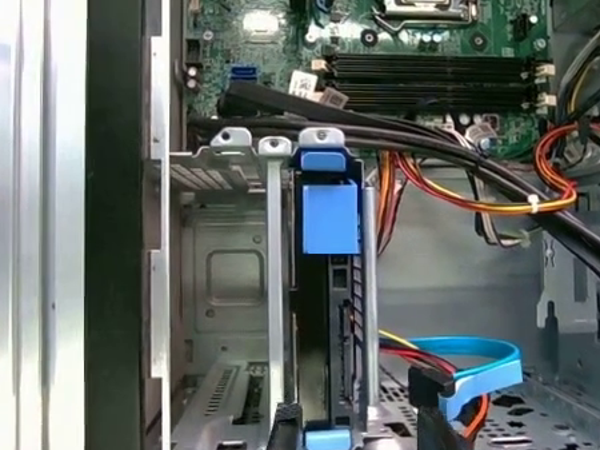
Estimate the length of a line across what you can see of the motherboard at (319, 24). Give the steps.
Real span ≈ 24.4 cm
Endpoints: (186, 24), (547, 24)
Span in pixels = 547 - 186 = 361 px
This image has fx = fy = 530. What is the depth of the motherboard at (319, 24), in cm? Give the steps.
Distance from the camera = focal length × real span / span in pixels = 530 × 24.4 / 361 = 35.8 cm
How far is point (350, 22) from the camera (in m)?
0.35
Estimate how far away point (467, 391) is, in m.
0.18
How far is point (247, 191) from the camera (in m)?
0.35
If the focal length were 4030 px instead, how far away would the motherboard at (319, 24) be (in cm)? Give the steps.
Distance from the camera = focal length × real span / span in pixels = 4030 × 24.4 / 361 = 272.4 cm
